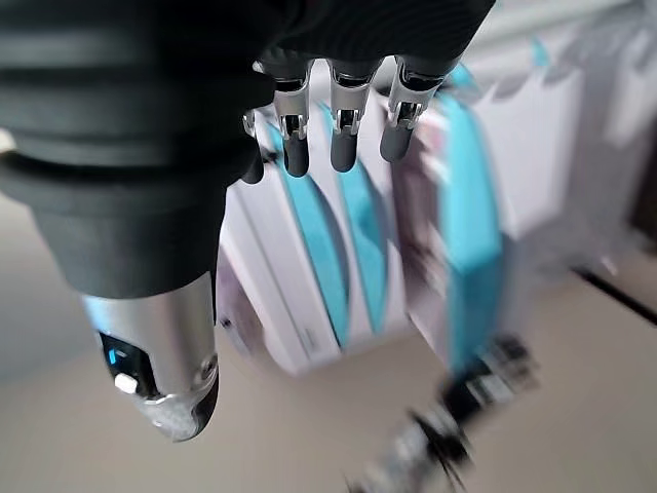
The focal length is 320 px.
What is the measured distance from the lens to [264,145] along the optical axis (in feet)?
1.396

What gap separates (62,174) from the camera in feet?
0.141

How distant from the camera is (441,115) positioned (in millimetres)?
433

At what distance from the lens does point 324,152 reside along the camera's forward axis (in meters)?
0.446
